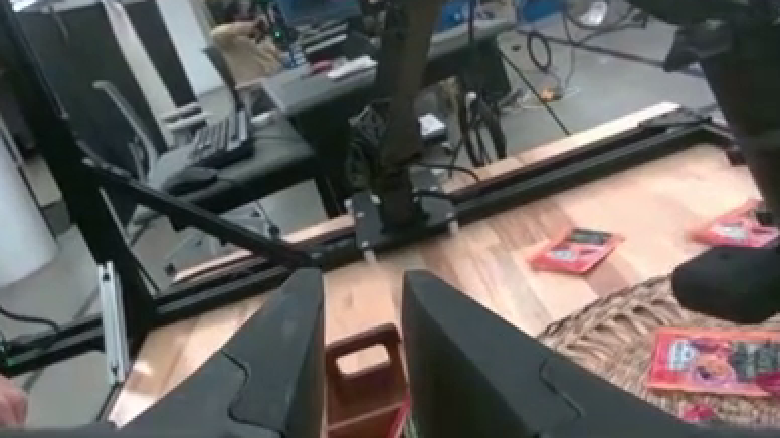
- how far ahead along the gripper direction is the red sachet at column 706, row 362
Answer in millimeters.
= 269
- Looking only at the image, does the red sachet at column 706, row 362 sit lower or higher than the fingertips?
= lower
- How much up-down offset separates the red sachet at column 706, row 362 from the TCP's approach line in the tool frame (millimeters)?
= down by 213
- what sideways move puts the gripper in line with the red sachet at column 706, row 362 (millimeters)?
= right by 263
